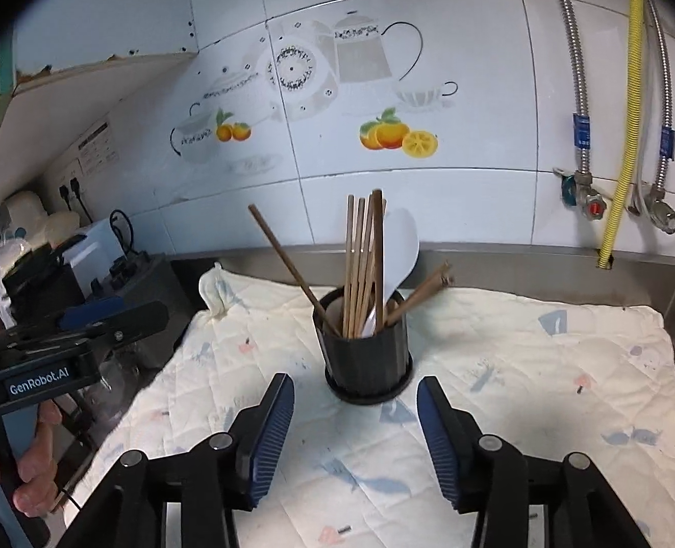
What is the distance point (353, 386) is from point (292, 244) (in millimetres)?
263

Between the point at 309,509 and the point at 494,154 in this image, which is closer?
the point at 309,509

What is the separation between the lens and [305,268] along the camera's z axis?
1.636 feet

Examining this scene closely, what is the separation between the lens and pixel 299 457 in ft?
1.007

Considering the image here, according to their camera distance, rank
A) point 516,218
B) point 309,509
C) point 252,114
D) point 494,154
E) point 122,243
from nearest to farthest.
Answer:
point 309,509 → point 494,154 → point 516,218 → point 252,114 → point 122,243

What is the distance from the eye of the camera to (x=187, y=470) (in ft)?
0.201

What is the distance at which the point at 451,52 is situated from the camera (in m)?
0.289

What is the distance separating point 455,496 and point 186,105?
0.567 meters

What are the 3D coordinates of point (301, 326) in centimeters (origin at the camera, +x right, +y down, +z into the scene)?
(-5.9, 8.6, 50.7)

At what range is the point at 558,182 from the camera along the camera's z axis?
327 mm

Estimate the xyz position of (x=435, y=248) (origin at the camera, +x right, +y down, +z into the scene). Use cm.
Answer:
(13.6, -3.7, 42.1)

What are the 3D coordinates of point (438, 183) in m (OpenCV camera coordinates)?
(0.132, -0.122, 0.389)

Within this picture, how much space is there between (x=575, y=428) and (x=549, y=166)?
326 millimetres

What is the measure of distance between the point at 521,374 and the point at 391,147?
0.338 meters

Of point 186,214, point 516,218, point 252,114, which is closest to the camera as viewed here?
point 516,218

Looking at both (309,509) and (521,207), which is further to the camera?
(521,207)

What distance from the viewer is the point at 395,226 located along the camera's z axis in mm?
361

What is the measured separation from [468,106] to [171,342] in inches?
23.25

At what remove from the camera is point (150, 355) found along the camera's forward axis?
18.23 inches

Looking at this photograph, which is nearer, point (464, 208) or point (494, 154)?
point (494, 154)

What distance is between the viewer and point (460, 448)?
71 mm

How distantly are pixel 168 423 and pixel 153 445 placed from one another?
42 mm

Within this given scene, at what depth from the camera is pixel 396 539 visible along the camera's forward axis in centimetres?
20.7
